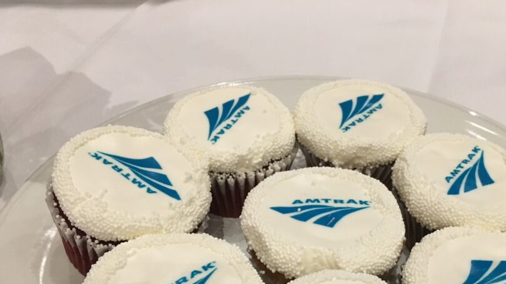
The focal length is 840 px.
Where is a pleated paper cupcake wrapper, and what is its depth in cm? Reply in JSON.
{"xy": [82, 241], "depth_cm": 36.1}
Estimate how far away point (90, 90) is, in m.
0.500
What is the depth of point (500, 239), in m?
0.359
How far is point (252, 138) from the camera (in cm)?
40.4
